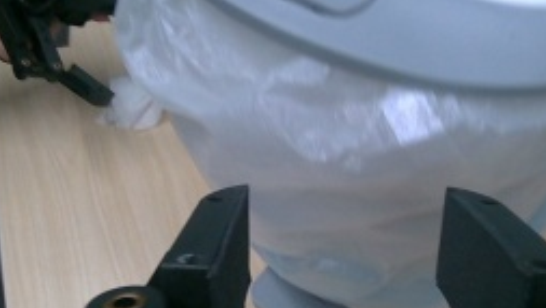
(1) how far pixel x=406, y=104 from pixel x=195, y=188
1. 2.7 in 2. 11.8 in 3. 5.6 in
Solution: 2. 11.8 in
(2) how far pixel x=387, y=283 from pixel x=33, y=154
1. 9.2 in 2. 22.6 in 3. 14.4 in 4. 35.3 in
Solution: 3. 14.4 in
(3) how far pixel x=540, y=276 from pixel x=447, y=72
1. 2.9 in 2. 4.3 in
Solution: 1. 2.9 in
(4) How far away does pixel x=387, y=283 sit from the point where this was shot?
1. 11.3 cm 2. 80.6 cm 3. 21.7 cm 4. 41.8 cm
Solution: 3. 21.7 cm
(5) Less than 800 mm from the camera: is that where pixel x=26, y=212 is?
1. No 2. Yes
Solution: 2. Yes
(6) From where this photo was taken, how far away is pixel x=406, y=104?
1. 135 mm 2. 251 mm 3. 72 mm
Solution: 1. 135 mm
